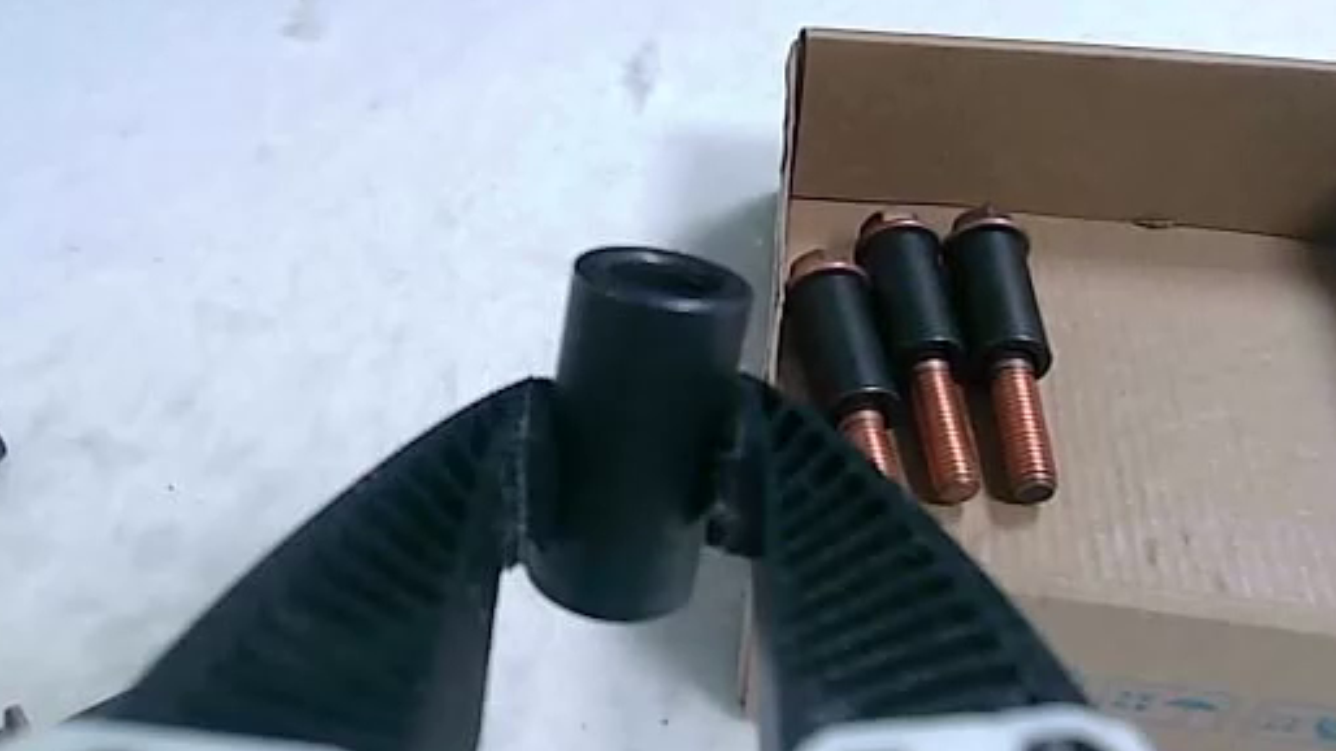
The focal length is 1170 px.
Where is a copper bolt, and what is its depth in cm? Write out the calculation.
Location: (1020, 417)
Edges: (1008, 363), (1038, 500)
Size in the image = √((1038 − 1008)² + (500 − 363)²) = 140 px
Real size ≈ 2.9 cm
Depth = focal length × real size / size in the image = 1170 × 2.9 / 140 = 24.2 cm
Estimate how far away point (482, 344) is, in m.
0.267
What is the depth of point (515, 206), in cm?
30.3
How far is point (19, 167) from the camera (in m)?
0.315
